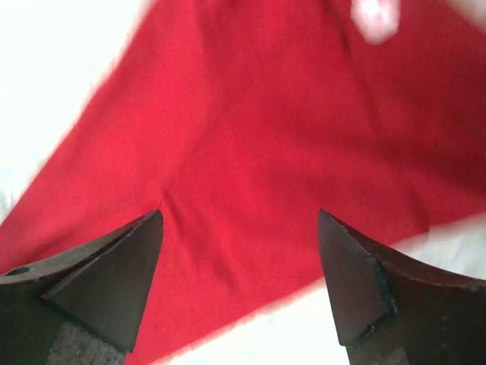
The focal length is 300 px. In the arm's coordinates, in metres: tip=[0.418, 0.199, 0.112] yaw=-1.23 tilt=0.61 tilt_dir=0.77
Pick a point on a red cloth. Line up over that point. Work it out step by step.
Red cloth: pixel (247, 115)
Going straight down, the gripper lands at: (277, 166)
Gap right in the picture ~ -0.024 m
Gap up in the picture ~ 0.039 m
Picture right, in the arm's axes = (cos(yaw), sin(yaw)) = (cos(-1.23), sin(-1.23)) = (0.334, -0.942)
Picture up, in the arm's axes = (-sin(yaw), cos(yaw)) = (0.942, 0.334)
Move = gap right * picture right + gap up * picture up = -0.024 * (0.334, -0.942) + 0.039 * (0.942, 0.334) = (0.029, 0.036) m
Goal = tip + move = (0.418, 0.199) + (0.029, 0.036) = (0.447, 0.235) m
Length of the move = sqrt(0.029**2 + 0.036**2) = 0.046 m
Lined up before the move (within 0.02 m)? 0.046 >= 0.02, so no
